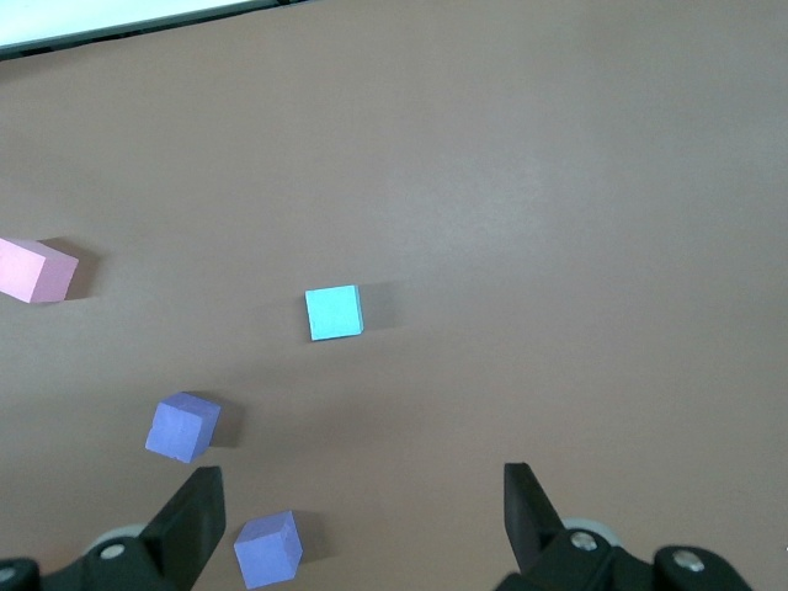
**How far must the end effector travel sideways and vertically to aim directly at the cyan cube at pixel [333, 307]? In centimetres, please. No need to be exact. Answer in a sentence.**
To face the cyan cube at pixel [333, 307] head-on, the hand should translate 6 centimeters left and 0 centimeters up.

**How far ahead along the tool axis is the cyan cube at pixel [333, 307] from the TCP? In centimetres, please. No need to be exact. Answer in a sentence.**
The forward distance from the fingertips along the gripper's axis to the cyan cube at pixel [333, 307] is 41 centimeters.

